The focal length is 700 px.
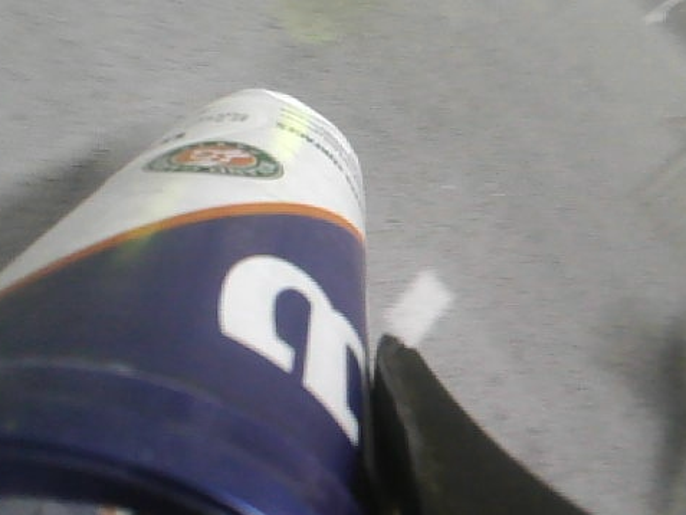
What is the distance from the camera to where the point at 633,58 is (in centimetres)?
75.4

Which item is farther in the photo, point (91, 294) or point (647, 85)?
point (647, 85)

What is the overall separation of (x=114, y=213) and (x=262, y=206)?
0.082 ft

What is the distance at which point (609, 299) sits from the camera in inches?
21.36

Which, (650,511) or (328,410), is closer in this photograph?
(328,410)

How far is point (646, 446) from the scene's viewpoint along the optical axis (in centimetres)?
49.4

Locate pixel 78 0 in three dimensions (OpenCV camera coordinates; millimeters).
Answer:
(-141, -137, 376)

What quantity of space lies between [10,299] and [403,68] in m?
0.46

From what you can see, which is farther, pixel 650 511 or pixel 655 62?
pixel 655 62

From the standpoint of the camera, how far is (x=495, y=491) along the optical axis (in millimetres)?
76

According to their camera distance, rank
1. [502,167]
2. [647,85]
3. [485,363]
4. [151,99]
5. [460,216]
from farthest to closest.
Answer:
[647,85] → [502,167] → [460,216] → [485,363] → [151,99]

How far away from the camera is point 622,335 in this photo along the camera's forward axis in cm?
53.3

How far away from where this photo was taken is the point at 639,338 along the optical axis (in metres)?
0.54

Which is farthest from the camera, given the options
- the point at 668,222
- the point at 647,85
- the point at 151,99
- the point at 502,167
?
the point at 647,85

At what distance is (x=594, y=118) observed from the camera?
0.65m

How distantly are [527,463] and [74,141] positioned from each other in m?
0.31

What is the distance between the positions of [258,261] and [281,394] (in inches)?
1.02

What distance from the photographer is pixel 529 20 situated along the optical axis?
0.66 m

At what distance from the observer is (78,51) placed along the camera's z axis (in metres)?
0.36

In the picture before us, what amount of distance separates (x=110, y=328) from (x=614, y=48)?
76.1 centimetres

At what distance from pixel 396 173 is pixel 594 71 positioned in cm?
33.6

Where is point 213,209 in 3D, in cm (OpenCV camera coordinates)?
(-2.2, -0.8, 11.7)

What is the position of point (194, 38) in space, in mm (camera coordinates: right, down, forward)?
(-87, -129, 411)
